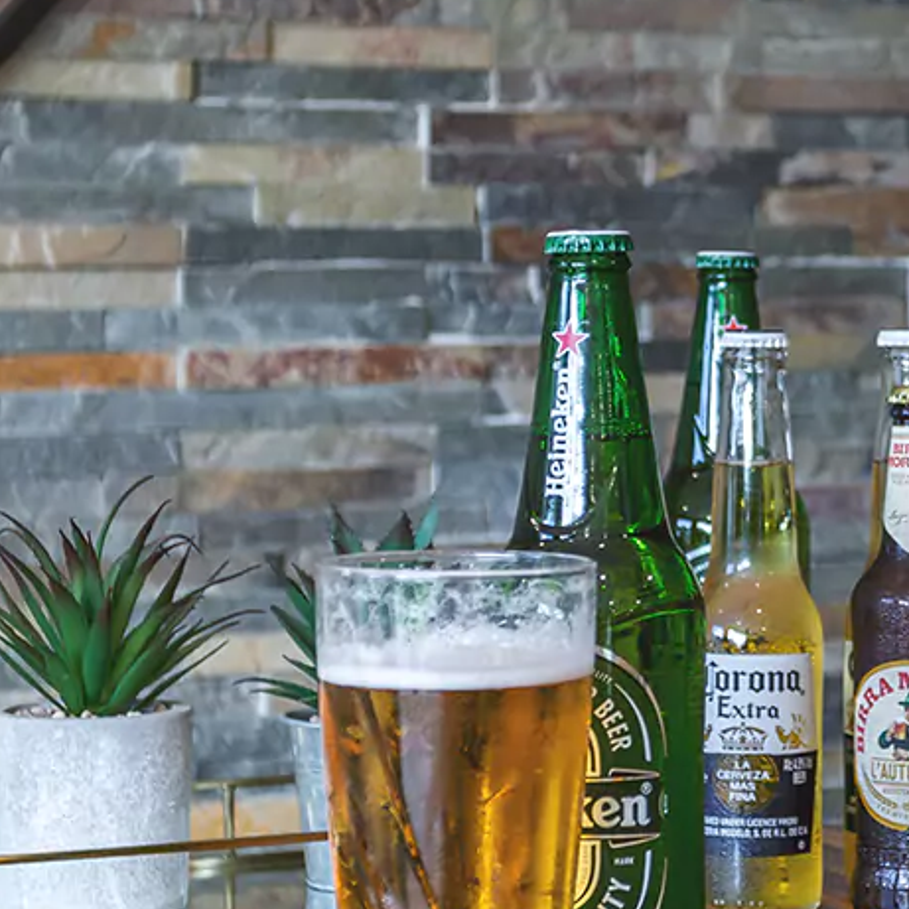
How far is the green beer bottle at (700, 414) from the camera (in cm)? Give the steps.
Opposite edges: (741, 251), (806, 581)
Physical size ≈ 16.8 cm
Size in the image = √((806 - 741)² + (581 - 251)²) = 336 px
Focal length ≈ 2550 px
Distance from the camera = focal length · physical size / size in the image = 2550 · 16.8 / 336 = 127.5 cm
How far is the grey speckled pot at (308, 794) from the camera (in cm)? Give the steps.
Opposite edges: (301, 715), (325, 895)
Physical size ≈ 9.3 cm
Size in the image = √((325 - 301)² + (895 - 715)²) = 182 px
Distance from the camera = focal length · physical size / size in the image = 2550 · 9.3 / 182 = 130.3 cm
